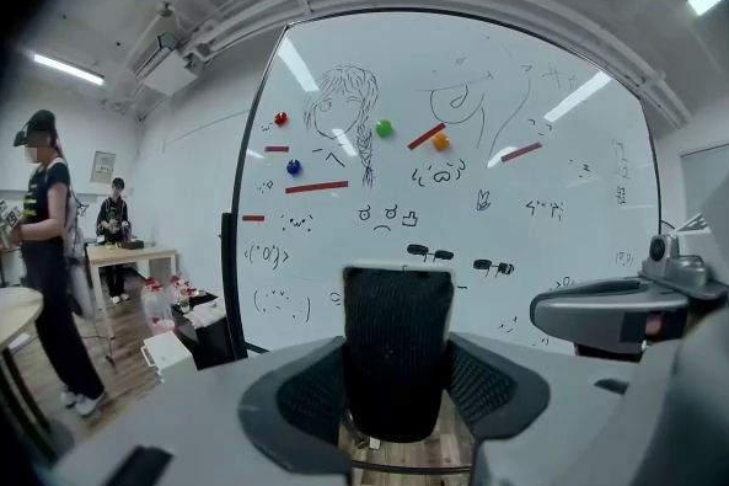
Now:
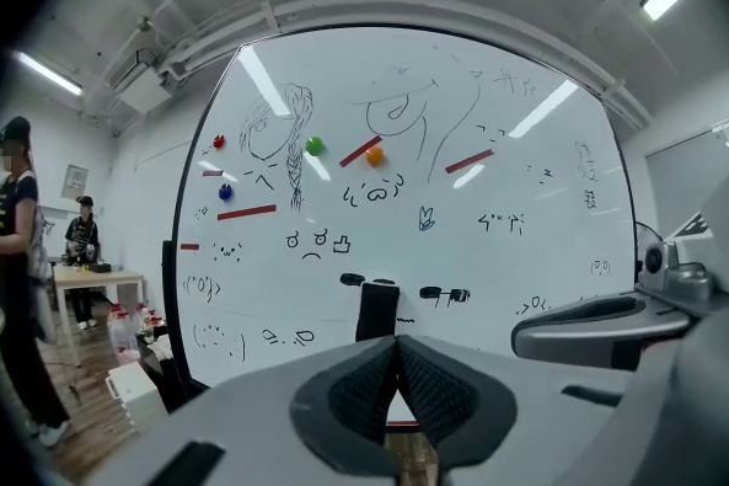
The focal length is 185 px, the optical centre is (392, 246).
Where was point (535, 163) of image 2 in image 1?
[576, 157]
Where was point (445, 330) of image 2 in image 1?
[491, 298]
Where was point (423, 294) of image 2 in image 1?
[476, 265]
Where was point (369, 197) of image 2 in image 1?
[435, 178]
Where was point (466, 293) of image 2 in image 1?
[511, 267]
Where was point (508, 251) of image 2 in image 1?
[548, 234]
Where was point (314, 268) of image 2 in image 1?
[383, 239]
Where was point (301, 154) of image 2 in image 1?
[371, 135]
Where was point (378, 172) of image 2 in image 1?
[442, 157]
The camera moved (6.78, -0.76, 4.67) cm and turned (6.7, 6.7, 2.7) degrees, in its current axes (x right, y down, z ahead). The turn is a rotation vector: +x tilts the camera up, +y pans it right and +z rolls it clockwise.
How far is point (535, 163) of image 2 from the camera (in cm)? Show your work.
In image 1: (576, 157)
Lens distortion: too large to triangulate
Depth ≈ 29.5 cm
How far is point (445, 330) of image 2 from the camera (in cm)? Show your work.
In image 1: (491, 298)
Lens distortion: too large to triangulate
Depth ≈ 27.2 cm
